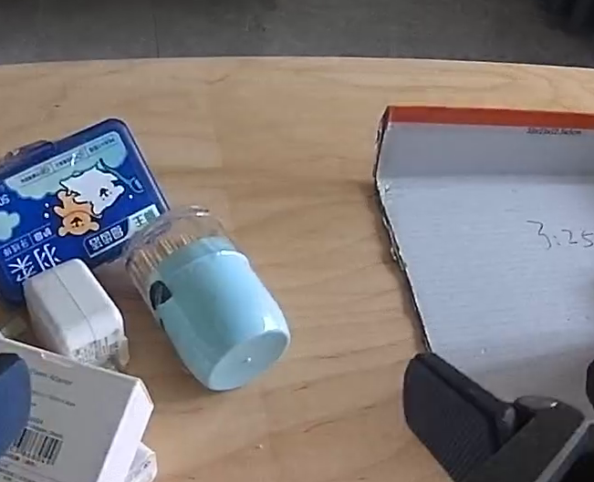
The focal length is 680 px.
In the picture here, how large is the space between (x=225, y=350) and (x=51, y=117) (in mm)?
214

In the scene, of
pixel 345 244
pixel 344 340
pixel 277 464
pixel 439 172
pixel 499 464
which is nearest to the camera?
pixel 499 464

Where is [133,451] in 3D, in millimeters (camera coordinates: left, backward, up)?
(52, -210, -69)

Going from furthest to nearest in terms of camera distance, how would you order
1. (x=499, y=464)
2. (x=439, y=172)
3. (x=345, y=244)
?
1. (x=439, y=172)
2. (x=345, y=244)
3. (x=499, y=464)

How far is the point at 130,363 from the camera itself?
274mm

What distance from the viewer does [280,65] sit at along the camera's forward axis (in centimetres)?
44.5

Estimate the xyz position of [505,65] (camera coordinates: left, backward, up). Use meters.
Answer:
(-0.159, -0.483, 0.129)

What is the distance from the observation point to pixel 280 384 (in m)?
0.28

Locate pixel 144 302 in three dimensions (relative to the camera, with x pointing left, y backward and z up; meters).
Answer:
(0.067, -0.297, -0.028)

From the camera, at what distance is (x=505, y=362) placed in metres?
0.30

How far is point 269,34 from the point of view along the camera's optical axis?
1197mm

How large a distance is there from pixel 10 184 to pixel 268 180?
0.470 ft

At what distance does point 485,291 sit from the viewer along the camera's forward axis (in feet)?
1.06

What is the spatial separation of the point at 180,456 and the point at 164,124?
0.682ft

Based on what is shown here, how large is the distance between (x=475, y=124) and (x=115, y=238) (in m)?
0.20

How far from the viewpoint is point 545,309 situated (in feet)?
1.05

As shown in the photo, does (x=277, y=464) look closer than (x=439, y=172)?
Yes

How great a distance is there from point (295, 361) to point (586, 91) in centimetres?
33.4

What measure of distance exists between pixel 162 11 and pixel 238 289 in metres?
1.09

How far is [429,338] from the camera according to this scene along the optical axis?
11.88 inches

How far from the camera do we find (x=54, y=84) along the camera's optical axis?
1.331ft

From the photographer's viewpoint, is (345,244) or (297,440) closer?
(297,440)

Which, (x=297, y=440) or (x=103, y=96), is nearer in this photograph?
(x=297, y=440)
